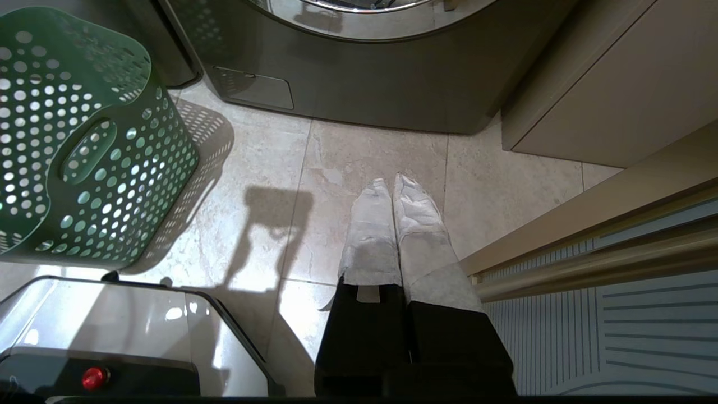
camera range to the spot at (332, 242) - 78.3 cm.
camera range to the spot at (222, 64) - 72.0 cm.
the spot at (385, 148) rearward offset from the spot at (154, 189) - 17.9 cm.
